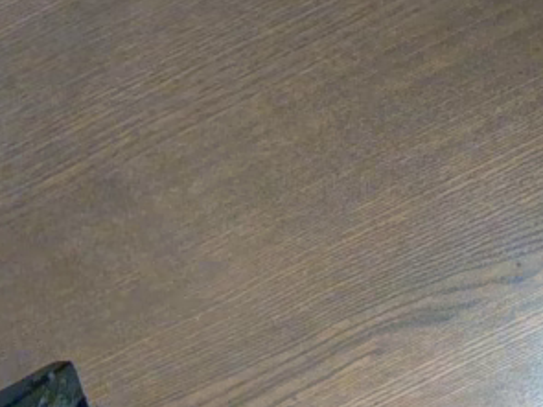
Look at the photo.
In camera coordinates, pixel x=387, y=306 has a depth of 0.348 meters.
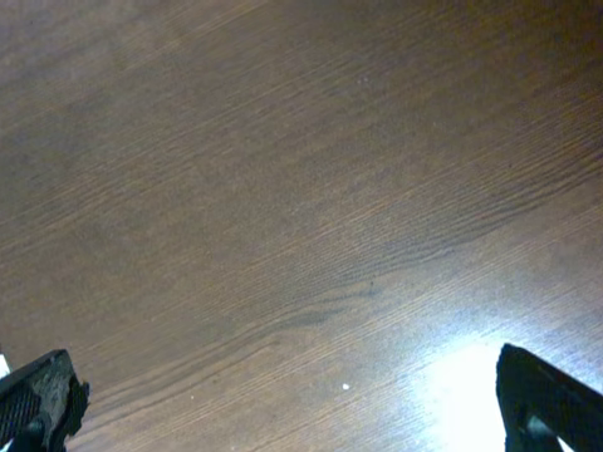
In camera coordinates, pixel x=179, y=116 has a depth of 0.355 meters.
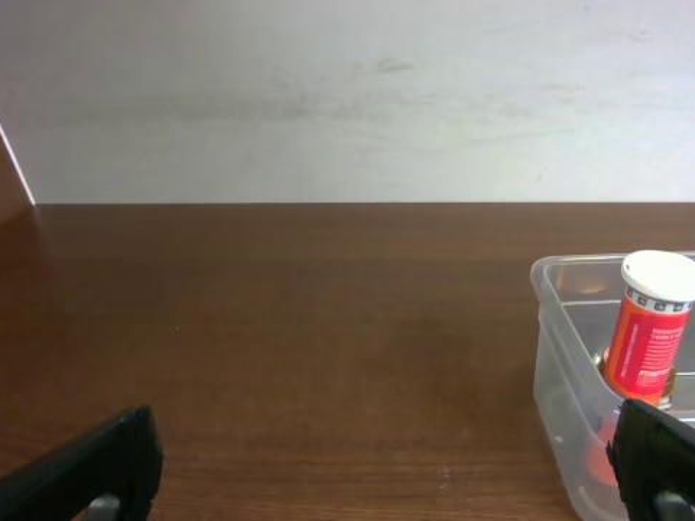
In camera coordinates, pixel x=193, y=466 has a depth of 0.300 meters.
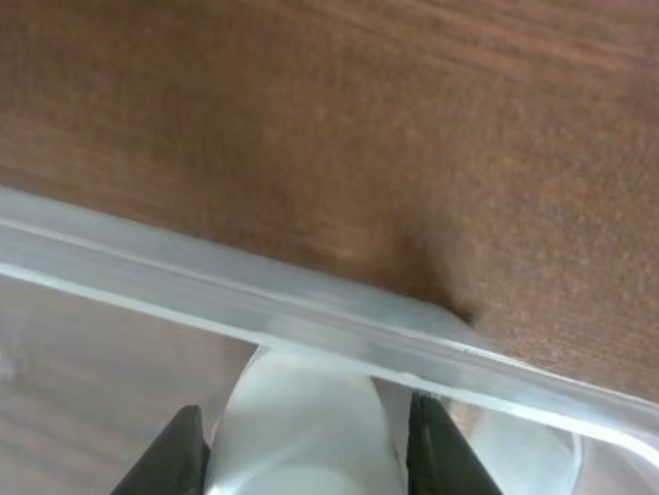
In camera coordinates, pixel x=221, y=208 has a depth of 0.180 meters.
